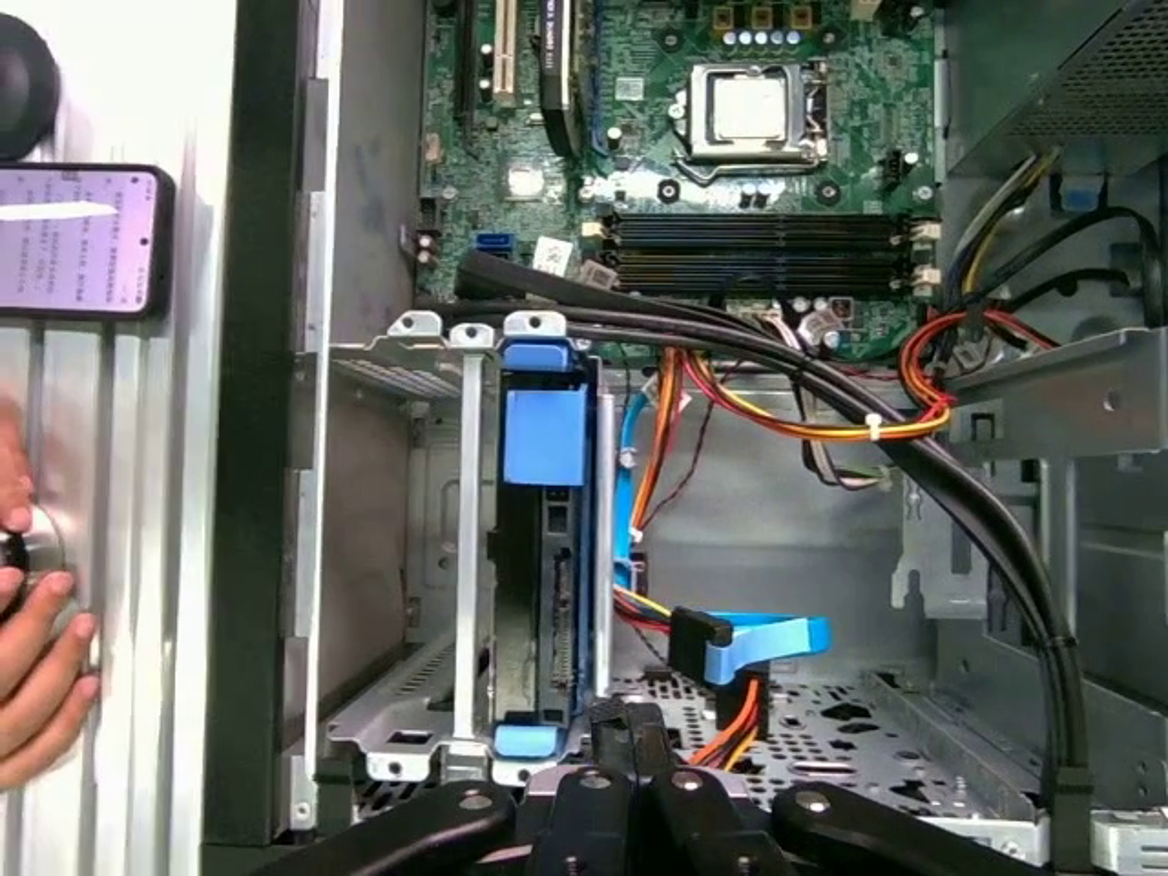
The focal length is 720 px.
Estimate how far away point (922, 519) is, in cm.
28.8
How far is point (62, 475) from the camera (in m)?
0.377
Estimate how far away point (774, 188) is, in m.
0.341
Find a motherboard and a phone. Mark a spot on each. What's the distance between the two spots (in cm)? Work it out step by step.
Motherboard: at (727, 156), depth ≈ 33.9 cm
Phone: at (86, 229), depth ≈ 36.8 cm
Difference across the image ≈ 32.5 cm
Depth difference = 36.8 − 33.9 = 2.9 cm
Total distance = √(difference across the image² + depth difference²) = √(32.5² + 2.9²) = 32.6 cm
